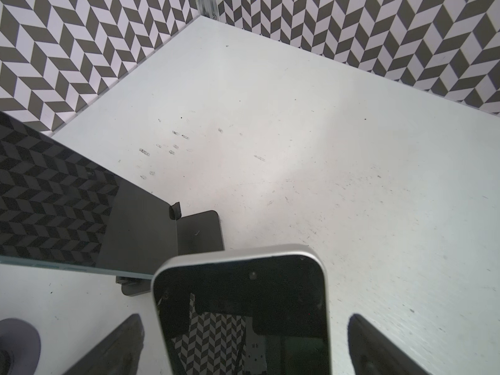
Estimate the camera's range to the white-edged phone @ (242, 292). Use millimeters.
approx. 90 millimetres
What planar nudge makes the fingers point straight at the white-edged phone in millimeters?
2 millimetres to the right, 16 millimetres up
